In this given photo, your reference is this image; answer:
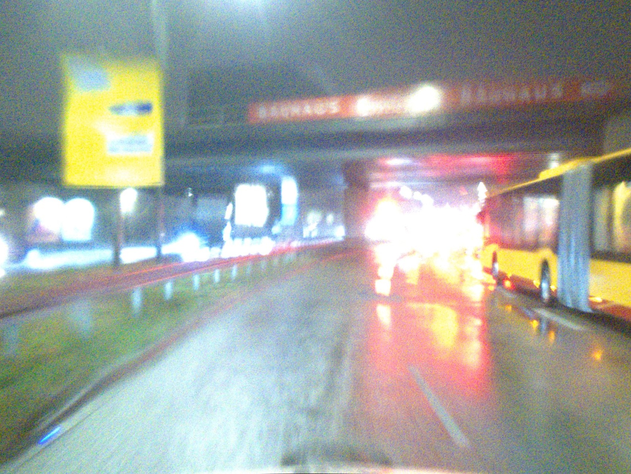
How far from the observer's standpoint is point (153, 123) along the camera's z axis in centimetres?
1522

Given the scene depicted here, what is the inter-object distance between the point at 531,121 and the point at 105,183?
21.9m

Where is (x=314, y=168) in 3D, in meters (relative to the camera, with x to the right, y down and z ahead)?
(-0.03, -2.99, 29.39)

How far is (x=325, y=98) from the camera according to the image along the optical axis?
105 ft

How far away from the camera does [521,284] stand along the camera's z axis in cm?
1637

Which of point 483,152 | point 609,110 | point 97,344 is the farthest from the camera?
point 483,152

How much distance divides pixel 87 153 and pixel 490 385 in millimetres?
11818

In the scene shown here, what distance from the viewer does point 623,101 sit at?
26992 millimetres

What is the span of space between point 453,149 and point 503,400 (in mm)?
26550

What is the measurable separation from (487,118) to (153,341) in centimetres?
2396

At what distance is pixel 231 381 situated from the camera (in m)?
6.70

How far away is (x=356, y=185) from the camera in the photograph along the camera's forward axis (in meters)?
53.5

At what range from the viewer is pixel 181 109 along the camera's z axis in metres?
15.2

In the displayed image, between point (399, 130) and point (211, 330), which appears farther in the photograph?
point (399, 130)

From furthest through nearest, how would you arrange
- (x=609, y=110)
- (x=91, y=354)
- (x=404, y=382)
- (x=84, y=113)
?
(x=609, y=110) → (x=84, y=113) → (x=91, y=354) → (x=404, y=382)

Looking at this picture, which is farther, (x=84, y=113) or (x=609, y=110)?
(x=609, y=110)

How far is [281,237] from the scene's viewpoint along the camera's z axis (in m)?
29.5

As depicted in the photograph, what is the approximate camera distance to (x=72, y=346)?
25.3 ft

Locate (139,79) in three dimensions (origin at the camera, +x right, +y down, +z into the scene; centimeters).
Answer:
(-423, -359, 1521)

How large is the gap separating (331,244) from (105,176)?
1546 centimetres

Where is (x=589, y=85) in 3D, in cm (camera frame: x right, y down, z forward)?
(1183, -621, 2753)

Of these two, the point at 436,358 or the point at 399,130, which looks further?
the point at 399,130

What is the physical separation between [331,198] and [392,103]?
5.48 meters
